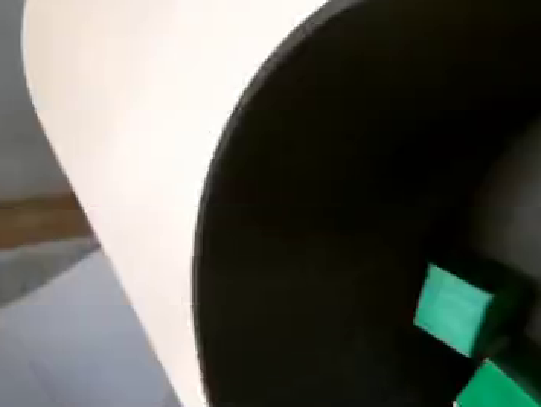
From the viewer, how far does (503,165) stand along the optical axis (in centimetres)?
14.3

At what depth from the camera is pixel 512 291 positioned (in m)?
0.138

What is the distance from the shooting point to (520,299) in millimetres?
142

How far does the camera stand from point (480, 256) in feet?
0.492

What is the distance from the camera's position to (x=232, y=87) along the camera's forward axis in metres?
0.215

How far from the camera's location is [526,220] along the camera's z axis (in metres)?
0.142

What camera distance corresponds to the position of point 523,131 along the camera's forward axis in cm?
13.8

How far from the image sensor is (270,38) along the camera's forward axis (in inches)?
7.86

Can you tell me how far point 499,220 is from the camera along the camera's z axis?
0.147m
